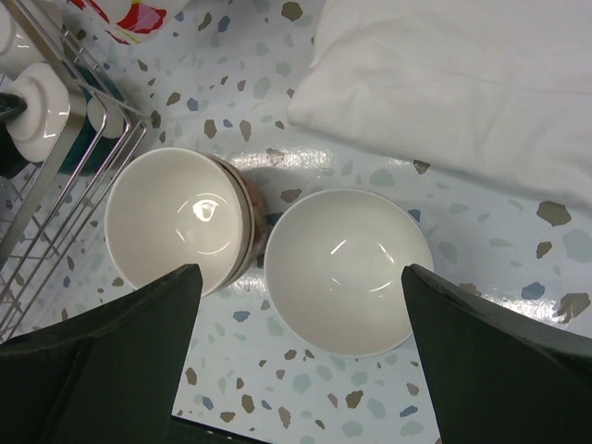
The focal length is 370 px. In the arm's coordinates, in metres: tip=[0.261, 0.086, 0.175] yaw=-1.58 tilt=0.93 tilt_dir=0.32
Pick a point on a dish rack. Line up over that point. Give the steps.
Dish rack: at (38, 189)
Going straight down, the gripper lands at: (380, 247)
Offset right in the picture ≈ -0.254 m
Offset up in the picture ≈ 0.047 m
Picture right, in the arm's axes = (cos(yaw), sin(yaw)) = (cos(-1.58), sin(-1.58)) = (-0.009, -1.000)
Picture up, in the arm's axes = (-sin(yaw), cos(yaw)) = (1.000, -0.009)
Move = offset right × picture right + offset up × picture up = -0.254 × (-0.009, -1.000) + 0.047 × (1.000, -0.009) = (0.049, 0.254) m
Goal = tip + move = (0.261, 0.086) + (0.049, 0.254) = (0.310, 0.340) m
Length of the move = √(0.049² + 0.254²) = 0.259 m
Lined up before the move (within 0.02 m)? 0.259 ≥ 0.02, so no
